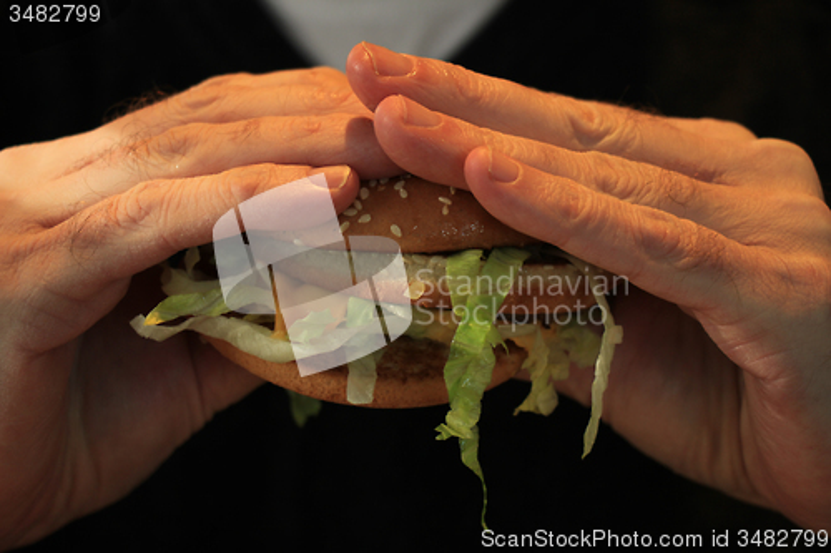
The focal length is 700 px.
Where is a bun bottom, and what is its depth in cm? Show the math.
Position in the image: (393, 372)
Endpoints: (220, 352), (516, 372)
Span in the image = √((516 - 220)² + (372 - 352)²) = 297 px
Physical span ≈ 8.0 cm
Depth = focal length × physical span / span in the image = 700 × 8.0 / 297 = 18.9 cm
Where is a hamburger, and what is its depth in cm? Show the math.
Position in the image: (441, 299)
Endpoints: (138, 316), (610, 319)
Span in the image = √((610 - 138)² + (319 - 316)²) = 472 px
Physical span ≈ 12.3 cm
Depth = focal length × physical span / span in the image = 700 × 12.3 / 472 = 18.2 cm
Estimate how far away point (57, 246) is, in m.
0.17
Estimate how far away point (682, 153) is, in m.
0.19
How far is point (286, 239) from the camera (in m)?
0.17
